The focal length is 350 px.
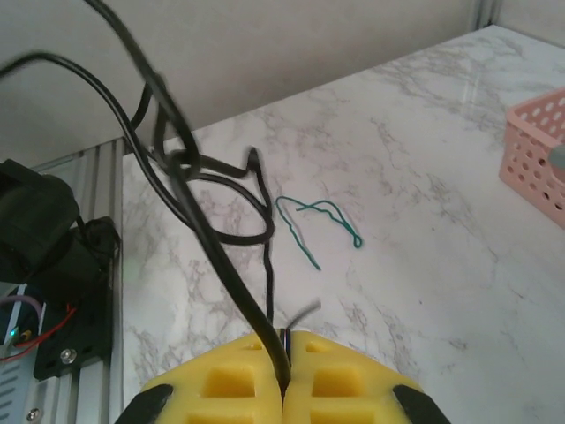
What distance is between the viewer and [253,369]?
70mm

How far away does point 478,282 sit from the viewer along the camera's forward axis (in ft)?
0.999

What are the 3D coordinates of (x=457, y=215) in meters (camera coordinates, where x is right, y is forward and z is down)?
(0.181, 0.358, 0.000)

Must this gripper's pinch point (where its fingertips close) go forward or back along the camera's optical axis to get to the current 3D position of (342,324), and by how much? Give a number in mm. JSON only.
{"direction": "forward", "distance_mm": 209}

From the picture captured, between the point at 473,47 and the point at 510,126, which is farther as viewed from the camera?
the point at 473,47

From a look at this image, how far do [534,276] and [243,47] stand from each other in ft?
1.701

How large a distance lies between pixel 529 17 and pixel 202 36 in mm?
561

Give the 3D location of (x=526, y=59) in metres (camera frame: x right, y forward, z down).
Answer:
(0.376, 0.532, -0.239)

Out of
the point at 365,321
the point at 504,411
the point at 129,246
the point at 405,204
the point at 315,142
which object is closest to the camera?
the point at 504,411

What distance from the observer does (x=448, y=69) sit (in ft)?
1.835

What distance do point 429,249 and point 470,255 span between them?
0.117 feet

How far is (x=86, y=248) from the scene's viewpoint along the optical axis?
368 millimetres

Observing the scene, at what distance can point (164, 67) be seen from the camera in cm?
55.9

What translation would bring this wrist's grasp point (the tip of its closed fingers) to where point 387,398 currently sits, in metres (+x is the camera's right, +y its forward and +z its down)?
(0.018, -0.034, -0.004)

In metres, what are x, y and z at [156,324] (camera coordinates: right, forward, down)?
(-0.123, 0.339, 0.107)

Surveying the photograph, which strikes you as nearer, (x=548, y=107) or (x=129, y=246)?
(x=548, y=107)

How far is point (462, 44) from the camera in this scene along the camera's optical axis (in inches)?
23.85

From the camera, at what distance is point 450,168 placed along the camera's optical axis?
0.405 m

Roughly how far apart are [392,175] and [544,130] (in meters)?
0.157

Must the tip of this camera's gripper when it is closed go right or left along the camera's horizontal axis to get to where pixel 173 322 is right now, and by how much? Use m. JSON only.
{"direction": "left", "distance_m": 0.106}

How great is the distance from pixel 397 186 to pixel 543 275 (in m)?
0.163

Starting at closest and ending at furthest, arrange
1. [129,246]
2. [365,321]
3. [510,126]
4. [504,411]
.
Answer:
[504,411] → [365,321] → [510,126] → [129,246]

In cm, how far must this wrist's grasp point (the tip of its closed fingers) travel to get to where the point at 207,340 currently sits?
24.8

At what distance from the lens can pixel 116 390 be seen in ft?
0.993

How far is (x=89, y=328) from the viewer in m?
0.339

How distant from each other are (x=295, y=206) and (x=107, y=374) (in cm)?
25.4

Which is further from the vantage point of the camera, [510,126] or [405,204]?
[405,204]
